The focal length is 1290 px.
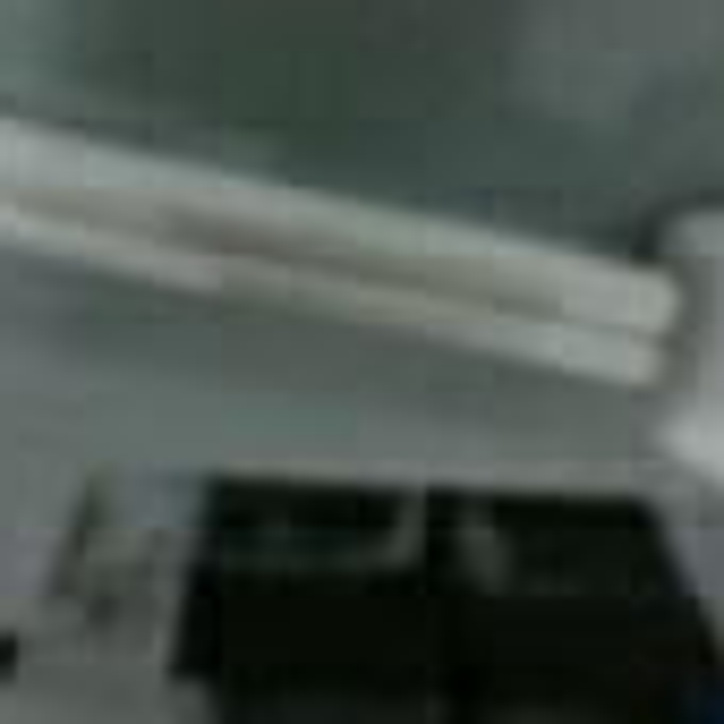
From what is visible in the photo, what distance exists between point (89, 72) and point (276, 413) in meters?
0.025

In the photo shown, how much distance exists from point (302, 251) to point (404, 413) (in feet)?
0.065

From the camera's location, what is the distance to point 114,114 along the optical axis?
7.4 cm

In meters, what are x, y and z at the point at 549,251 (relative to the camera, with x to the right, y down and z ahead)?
(0.010, -0.006, 0.072)

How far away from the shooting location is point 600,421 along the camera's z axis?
87 mm

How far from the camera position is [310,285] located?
0.231 feet

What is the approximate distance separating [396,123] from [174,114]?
0.042 ft

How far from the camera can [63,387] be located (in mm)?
83

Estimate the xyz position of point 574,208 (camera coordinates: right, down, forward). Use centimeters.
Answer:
(1.3, -0.9, 7.9)

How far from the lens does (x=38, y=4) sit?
2.84 inches

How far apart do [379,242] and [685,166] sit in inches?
0.84

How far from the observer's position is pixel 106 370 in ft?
0.272

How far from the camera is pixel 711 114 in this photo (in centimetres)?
7.8

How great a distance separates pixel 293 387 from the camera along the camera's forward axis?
84 millimetres

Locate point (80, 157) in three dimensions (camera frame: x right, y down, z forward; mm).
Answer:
(-14, -10, 67)

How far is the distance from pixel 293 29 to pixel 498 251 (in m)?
0.017

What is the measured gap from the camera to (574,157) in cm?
7.8

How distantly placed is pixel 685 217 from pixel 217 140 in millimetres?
29
